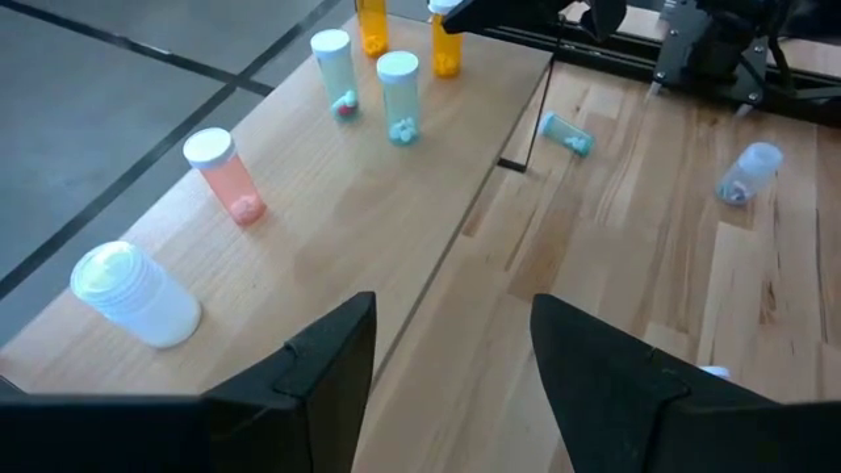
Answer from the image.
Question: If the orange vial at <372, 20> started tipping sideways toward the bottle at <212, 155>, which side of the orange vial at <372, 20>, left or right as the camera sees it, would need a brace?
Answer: Left.

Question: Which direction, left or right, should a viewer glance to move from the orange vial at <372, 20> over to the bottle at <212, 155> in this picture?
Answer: Left.

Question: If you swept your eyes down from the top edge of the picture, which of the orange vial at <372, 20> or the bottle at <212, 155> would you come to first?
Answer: The orange vial.

